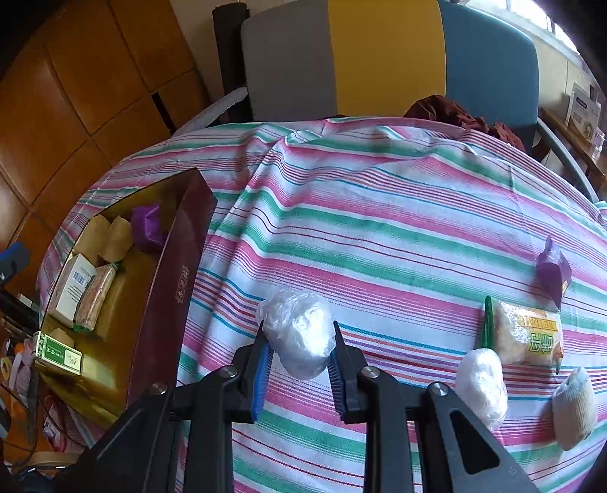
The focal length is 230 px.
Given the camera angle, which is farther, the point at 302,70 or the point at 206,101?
the point at 206,101

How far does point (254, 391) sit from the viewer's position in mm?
71

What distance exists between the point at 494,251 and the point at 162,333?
30.4 centimetres

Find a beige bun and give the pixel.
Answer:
[575,408]

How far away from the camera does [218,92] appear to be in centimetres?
105.9

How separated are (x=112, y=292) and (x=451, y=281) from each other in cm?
38.1

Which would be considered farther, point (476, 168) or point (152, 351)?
point (476, 168)

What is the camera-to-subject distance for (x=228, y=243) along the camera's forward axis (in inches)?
8.75

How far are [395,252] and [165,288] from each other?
0.192 meters

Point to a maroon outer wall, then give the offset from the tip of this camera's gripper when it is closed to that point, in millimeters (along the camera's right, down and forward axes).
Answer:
(171, 288), offset (-105, -17, 41)

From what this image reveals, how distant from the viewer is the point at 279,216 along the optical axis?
23.8 centimetres

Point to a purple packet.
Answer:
(552, 271)

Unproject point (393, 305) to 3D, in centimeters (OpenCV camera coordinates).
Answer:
(7.2, 3.1, 16.4)

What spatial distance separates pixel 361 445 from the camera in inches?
4.47

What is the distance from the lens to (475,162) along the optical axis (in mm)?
212

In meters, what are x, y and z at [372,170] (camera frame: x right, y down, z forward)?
(0.083, -0.106, 0.239)

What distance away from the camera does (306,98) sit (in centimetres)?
70.2

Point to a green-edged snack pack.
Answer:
(527,334)

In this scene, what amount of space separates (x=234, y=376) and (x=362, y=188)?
0.221 meters

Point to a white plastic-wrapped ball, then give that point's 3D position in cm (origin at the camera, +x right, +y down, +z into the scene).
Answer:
[300,334], at (0.1, 3.1, 10.2)

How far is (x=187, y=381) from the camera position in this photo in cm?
15.9
